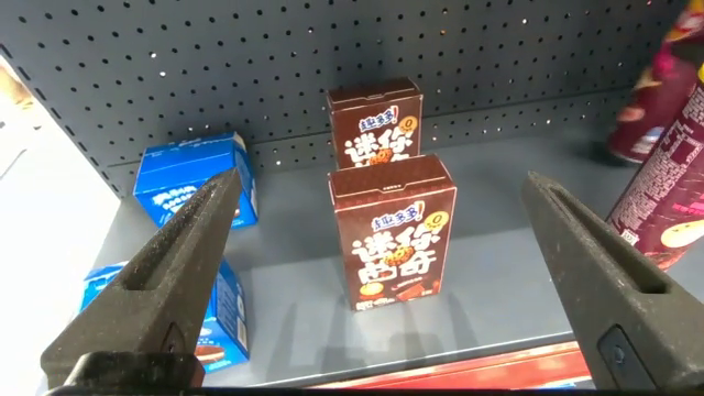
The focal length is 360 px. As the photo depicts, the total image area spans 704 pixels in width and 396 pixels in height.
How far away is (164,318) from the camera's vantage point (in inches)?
2.92

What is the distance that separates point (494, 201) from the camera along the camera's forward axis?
1.462 feet

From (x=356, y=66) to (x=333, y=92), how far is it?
0.053m

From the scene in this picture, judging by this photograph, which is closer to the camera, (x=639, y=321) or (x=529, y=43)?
(x=639, y=321)

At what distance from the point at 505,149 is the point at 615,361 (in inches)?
18.68

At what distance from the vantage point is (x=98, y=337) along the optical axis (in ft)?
0.217

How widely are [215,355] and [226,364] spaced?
0.073 ft

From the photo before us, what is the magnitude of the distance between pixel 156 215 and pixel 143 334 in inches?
15.99

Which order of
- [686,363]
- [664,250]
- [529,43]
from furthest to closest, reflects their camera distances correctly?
[529,43]
[664,250]
[686,363]

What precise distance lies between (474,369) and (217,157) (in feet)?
1.173

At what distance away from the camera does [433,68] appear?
17.88 inches

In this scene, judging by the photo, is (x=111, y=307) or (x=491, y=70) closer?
(x=111, y=307)

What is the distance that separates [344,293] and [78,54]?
0.395 meters

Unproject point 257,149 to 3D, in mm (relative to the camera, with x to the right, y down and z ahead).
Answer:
(-135, -73, 506)

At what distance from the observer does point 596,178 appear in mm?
458

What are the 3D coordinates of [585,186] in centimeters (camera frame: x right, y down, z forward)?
(29.4, -1.8, 45.1)

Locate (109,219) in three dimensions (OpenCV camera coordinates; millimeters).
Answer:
(-347, 27, 503)

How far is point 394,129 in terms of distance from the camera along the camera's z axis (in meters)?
0.426

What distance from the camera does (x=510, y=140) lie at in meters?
0.521

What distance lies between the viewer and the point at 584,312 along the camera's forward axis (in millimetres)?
90

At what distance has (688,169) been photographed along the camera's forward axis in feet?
0.926

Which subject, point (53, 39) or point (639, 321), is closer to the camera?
point (639, 321)

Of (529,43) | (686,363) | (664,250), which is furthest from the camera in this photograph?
(529,43)
